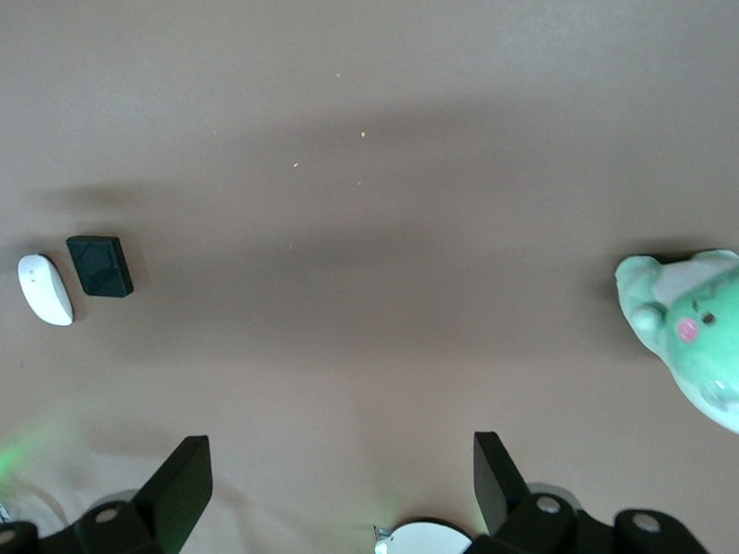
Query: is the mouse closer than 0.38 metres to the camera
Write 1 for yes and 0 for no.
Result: 0
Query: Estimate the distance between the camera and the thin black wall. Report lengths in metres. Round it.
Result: I can't see the thin black wall here.
